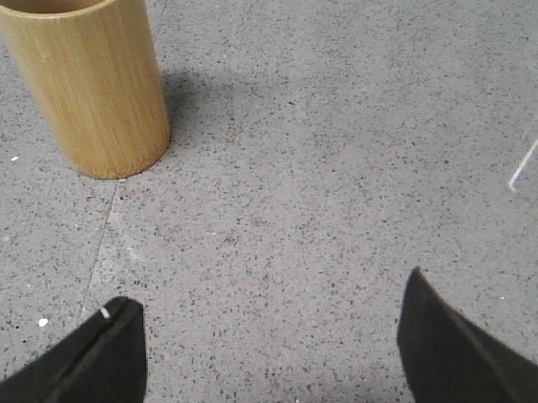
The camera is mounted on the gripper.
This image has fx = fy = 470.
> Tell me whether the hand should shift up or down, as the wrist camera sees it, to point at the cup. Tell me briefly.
Needs to go up.
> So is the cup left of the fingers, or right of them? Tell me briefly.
From what I can see, left.
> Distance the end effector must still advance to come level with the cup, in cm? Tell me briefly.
15.9 cm along the approach axis.
